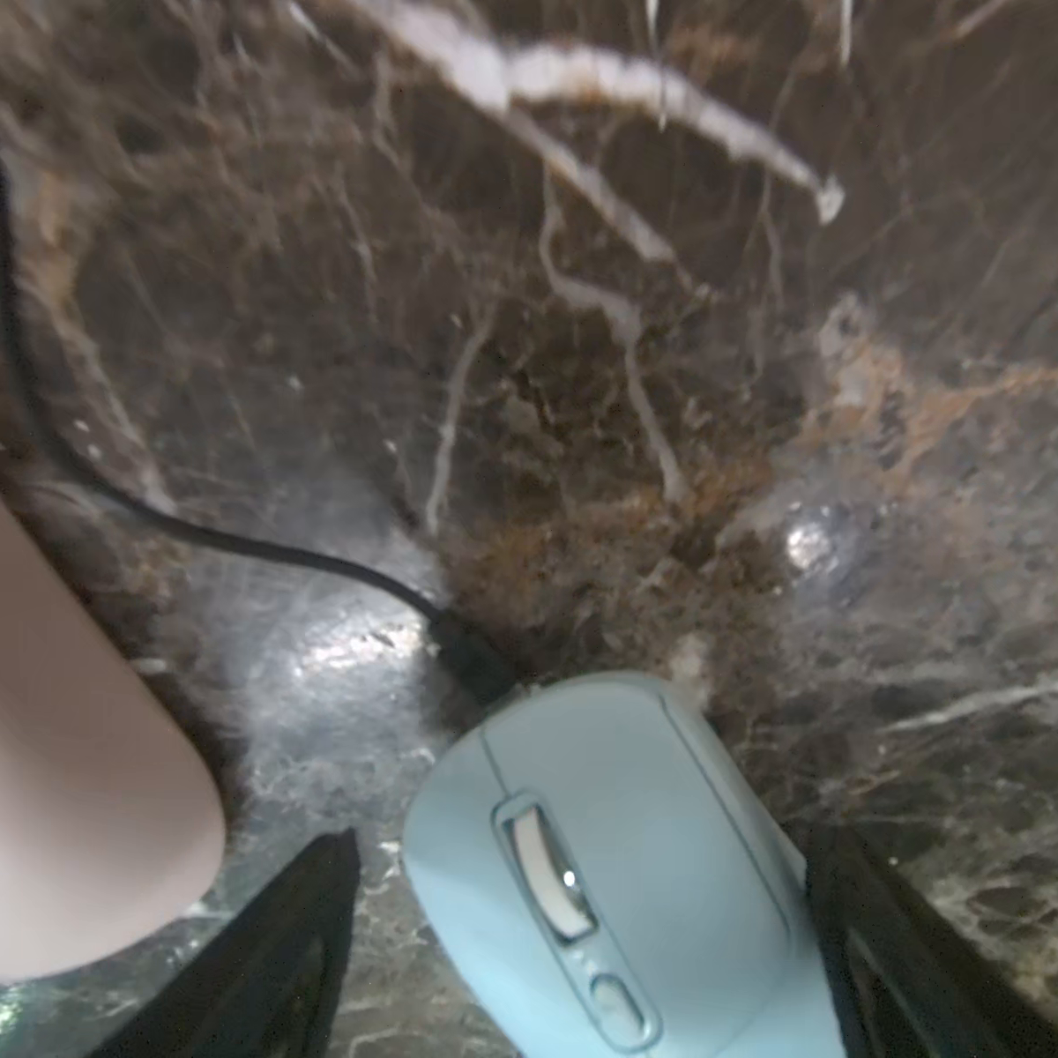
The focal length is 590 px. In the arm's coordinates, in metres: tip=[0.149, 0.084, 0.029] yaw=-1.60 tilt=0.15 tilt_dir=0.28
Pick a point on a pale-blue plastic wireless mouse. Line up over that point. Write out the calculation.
Pale-blue plastic wireless mouse: at (601, 865)
Spot straight below the gripper: (587, 862)
Gap right in the image ≈ 0.002 m
Gap up in the image ≈ 0.005 m
Image right, in the arm's axes = (cos(yaw), sin(yaw)) = (cos(-1.60), sin(-1.60)) = (-0.029, -1.000)
Image up, in the arm's axes = (-sin(yaw), cos(yaw)) = (1.000, -0.029)
Move = gap right * image right + gap up * image up = 0.002 * (-0.029, -1.000) + 0.005 * (1.000, -0.029) = (0.005, -0.002) m
New position = tip + move = (0.149, 0.084) + (0.005, -0.002) = (0.154, 0.082) m
Length of the move = sqrt(0.005^2 + (-0.002)^2) = 0.005 m
Lined up before moving (within 0.02 m)? 0.005 < 0.02, so yes
